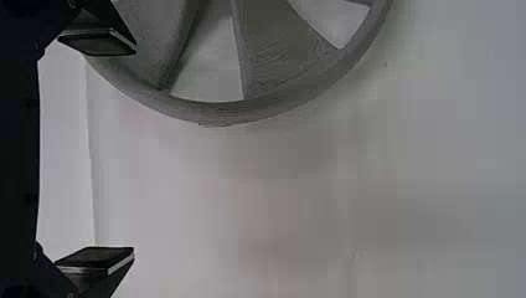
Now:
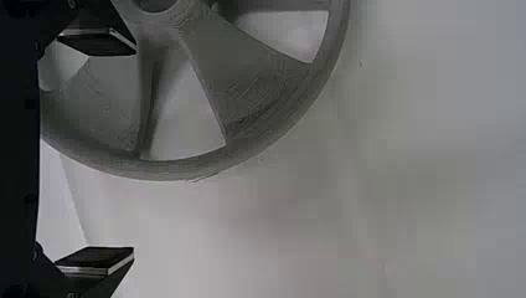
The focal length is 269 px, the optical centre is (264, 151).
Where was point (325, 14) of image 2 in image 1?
[367, 9]
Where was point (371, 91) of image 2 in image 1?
[388, 91]
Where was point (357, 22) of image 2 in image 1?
[395, 25]
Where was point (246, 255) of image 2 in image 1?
[232, 207]
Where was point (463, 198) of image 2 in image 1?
[442, 211]
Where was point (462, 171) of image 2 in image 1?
[448, 187]
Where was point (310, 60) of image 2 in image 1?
[341, 46]
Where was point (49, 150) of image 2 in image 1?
[78, 63]
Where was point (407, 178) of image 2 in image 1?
[397, 179]
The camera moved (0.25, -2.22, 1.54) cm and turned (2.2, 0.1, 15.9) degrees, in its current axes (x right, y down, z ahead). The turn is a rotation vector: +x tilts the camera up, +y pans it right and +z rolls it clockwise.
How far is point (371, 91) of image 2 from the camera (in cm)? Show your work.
Same point in image 1: (388, 91)
Lens distortion: small
With the camera's turn undone = (388, 91) rotated by (-2.2, -0.1, -15.9) degrees = (367, 71)
Disparity in y = 71 − 91 = -20 px
Pixels from centre = 71 − 151 = -80 px
Depth = (focal length × move down − pixels from centre × move ahead) ÷ disparity = (269 × (-2.22) − (-80) × 1.54) ÷ (-20) = (-597.18 − (-123.2)) ÷ (-20) = -473.98 ÷ (-20) = 23.7 cm
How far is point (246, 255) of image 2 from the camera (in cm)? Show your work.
Same point in image 1: (232, 207)
Lens distortion: small
With the camera's turn undone = (232, 207) rotated by (-2.2, -0.1, -15.9) degrees = (249, 225)
Disparity in y = 225 − 255 = -30 px
Pixels from centre = 225 − 151 = 74 px
Depth = (focal length × move down − pixels from centre × move ahead) ÷ disparity = (269 × (-2.22) − 74 × 1.54) ÷ (-30) = (-597.18 − 113.96) ÷ (-30) = -711.14 ÷ (-30) = 23.7 cm
